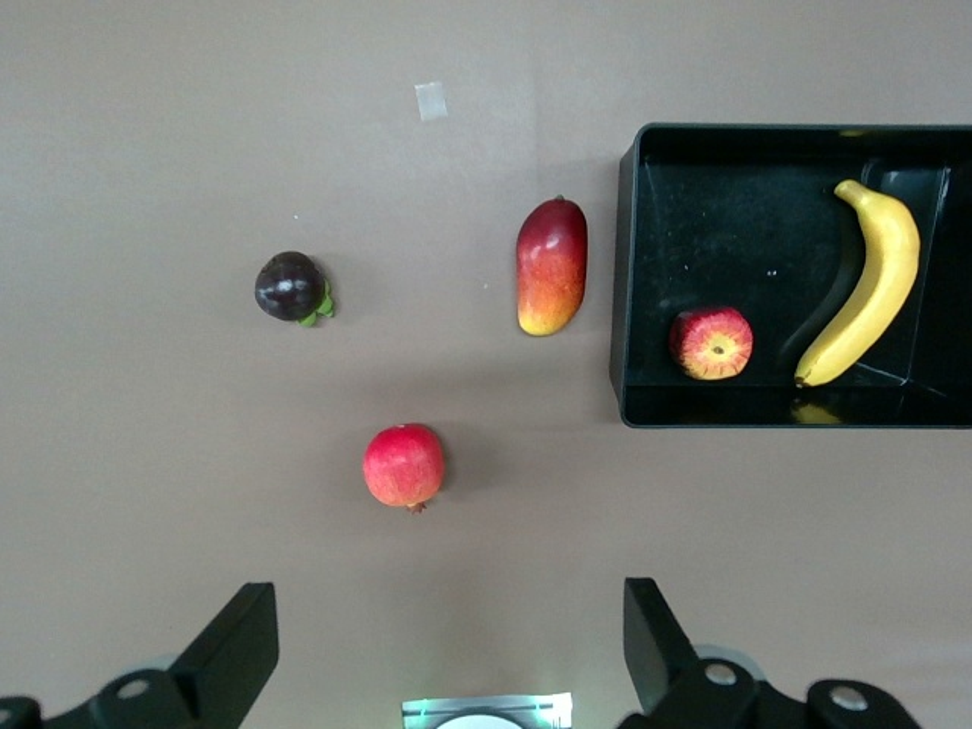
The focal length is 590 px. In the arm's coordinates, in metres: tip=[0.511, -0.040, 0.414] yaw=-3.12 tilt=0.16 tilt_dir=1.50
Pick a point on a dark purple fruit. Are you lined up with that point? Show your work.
Dark purple fruit: at (292, 287)
Going straight down, the gripper lands at: (486, 327)
Gap right in the picture ≈ -0.168 m
Gap up in the picture ≈ 0.048 m
Picture right, in the arm's axes = (cos(yaw), sin(yaw)) = (cos(-3.12), sin(-3.12)) = (-1.000, -0.022)
Picture up, in the arm's axes = (-sin(yaw), cos(yaw)) = (0.022, -1.000)
Move = gap right × picture right + gap up × picture up = -0.168 × (-1.000, -0.022) + 0.048 × (0.022, -1.000) = (0.169, -0.044) m
Target = tip + move = (0.511, -0.040) + (0.169, -0.044) = (0.680, -0.084) m
Length of the move = √(0.169² + (-0.044)²) = 0.175 m
Lined up (within 0.02 m)? 0.175 ≥ 0.02, so no
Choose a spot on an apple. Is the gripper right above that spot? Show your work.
Apple: at (710, 337)
Going straight down, the gripper lands at: (486, 327)
Gap right in the picture ≈ 0.195 m
Gap up in the picture ≈ 0.000 m
Picture right, in the arm's axes = (cos(yaw), sin(yaw)) = (cos(-3.12), sin(-3.12)) = (-1.000, -0.022)
Picture up, in the arm's axes = (-sin(yaw), cos(yaw)) = (0.022, -1.000)
Move = gap right × picture right + gap up × picture up = 0.195 × (-1.000, -0.022) + 0.000 × (0.022, -1.000) = (-0.195, -0.004) m
Target = tip + move = (0.511, -0.040) + (-0.195, -0.004) = (0.316, -0.044) m
Length of the move = √((-0.195)² + (-0.004)²) = 0.195 m
Lined up (within 0.02 m)? 0.195 ≥ 0.02, so no
